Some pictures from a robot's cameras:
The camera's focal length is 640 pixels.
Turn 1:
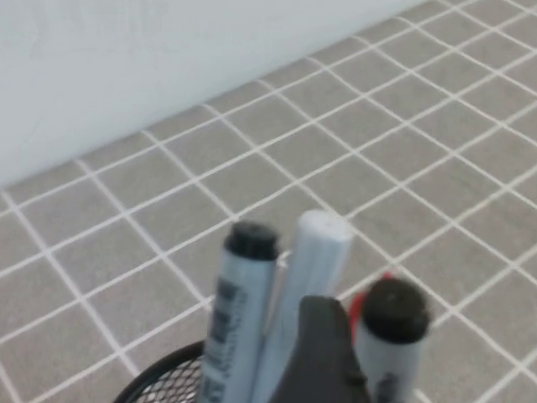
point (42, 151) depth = 43.9 centimetres
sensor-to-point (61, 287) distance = 37.5 centimetres
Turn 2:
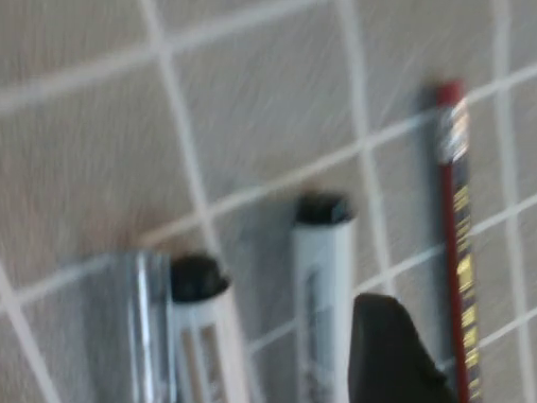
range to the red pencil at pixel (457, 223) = 20.6 centimetres
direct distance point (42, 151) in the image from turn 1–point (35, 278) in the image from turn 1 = 10.0 centimetres
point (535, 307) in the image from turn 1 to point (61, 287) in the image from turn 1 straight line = 26.8 centimetres
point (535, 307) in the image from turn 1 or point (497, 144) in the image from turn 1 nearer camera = point (535, 307) in the image from turn 1
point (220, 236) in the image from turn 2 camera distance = 17.7 centimetres
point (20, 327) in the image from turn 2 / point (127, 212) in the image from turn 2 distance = 3.9 centimetres
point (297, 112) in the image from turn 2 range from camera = 18.0 centimetres
